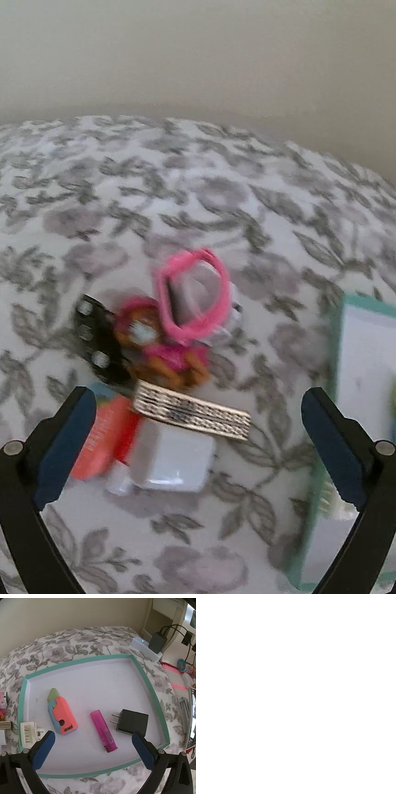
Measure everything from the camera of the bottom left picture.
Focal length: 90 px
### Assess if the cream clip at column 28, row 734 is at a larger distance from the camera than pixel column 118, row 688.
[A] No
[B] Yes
A

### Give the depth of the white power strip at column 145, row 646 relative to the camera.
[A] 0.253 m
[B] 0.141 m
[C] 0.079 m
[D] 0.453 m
A

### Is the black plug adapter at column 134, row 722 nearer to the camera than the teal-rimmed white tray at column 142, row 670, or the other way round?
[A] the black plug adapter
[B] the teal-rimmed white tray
A

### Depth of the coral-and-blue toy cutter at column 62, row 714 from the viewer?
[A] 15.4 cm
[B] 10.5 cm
A

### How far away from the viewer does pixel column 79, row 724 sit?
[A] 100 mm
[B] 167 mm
B

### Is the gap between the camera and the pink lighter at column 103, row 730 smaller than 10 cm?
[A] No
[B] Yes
A

